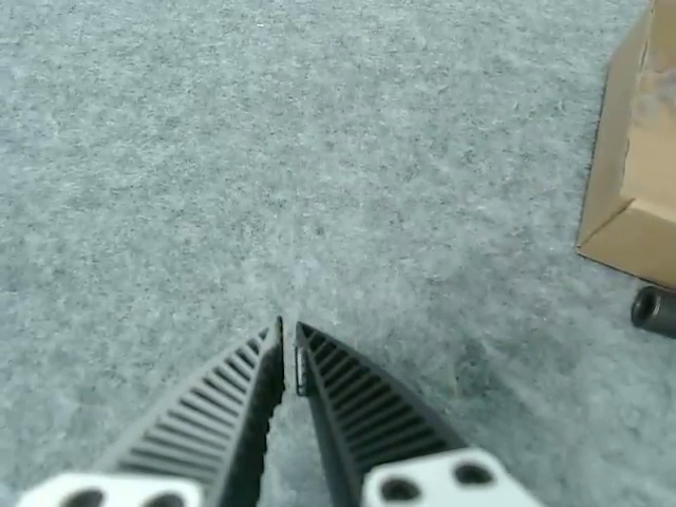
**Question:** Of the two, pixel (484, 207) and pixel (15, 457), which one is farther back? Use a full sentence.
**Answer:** Ranking pixel (484, 207) and pixel (15, 457) by depth, the farther comes out as pixel (484, 207).

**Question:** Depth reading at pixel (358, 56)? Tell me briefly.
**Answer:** From the lens, pixel (358, 56) is about 10.7 inches away.

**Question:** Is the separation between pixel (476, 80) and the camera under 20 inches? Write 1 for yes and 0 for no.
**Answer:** 1

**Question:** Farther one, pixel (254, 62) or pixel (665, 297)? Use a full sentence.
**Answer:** Out of pixel (254, 62) and pixel (665, 297), the one further from the camera is pixel (254, 62).

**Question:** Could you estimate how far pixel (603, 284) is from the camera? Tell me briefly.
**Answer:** The distance between the lens and pixel (603, 284) is 8.5 inches.

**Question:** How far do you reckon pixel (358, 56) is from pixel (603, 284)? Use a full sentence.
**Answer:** Taking depth into account, pixel (358, 56) and pixel (603, 284) are 6.9 inches apart.

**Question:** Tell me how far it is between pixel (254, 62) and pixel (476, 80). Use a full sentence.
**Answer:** In the real scene, pixel (254, 62) and pixel (476, 80) are separated by 4.9 inches, point to point.

